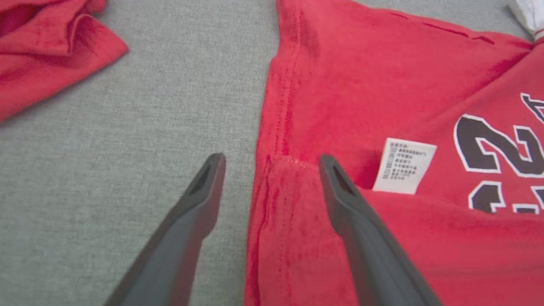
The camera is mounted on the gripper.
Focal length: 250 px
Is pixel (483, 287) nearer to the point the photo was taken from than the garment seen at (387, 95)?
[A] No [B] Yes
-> B
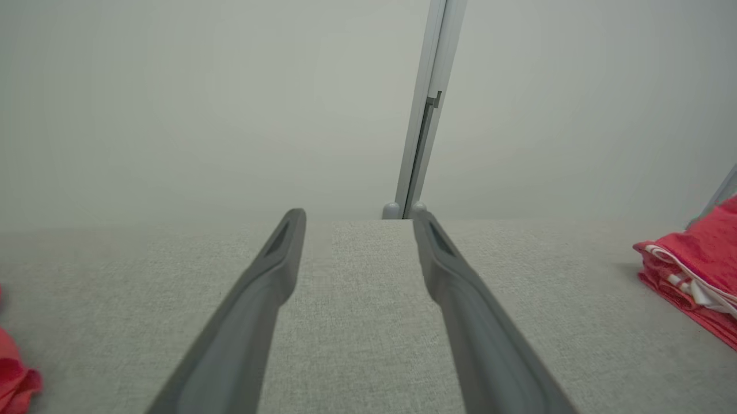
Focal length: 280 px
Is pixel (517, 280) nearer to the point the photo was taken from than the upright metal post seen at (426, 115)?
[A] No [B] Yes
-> B
